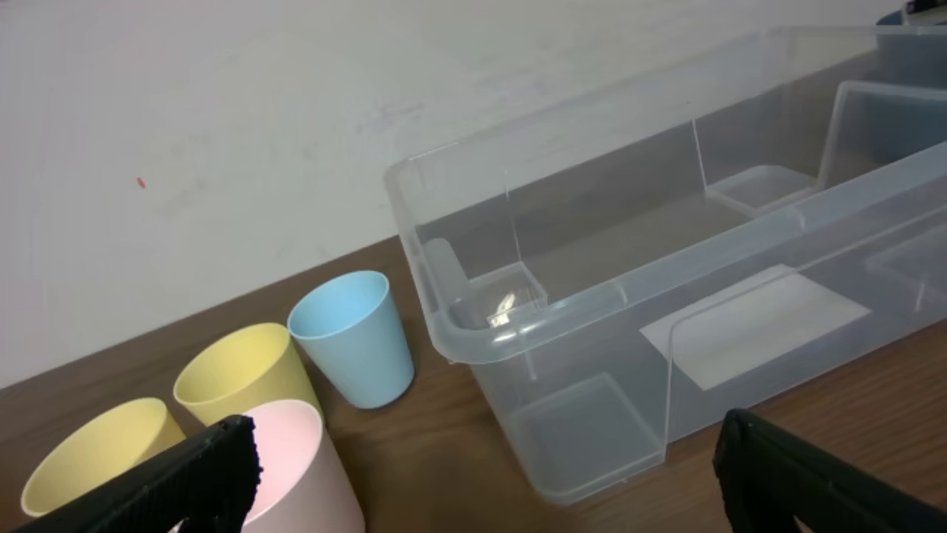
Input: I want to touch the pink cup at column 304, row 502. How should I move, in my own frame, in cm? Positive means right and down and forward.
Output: [-7.8, 12.0, 7.7]
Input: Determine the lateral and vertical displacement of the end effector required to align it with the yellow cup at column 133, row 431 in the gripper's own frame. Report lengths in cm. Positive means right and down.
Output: [-22.1, 15.8]
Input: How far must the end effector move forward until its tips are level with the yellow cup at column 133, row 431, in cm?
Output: 15.8
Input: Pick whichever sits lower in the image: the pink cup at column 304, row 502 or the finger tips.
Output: the pink cup at column 304, row 502
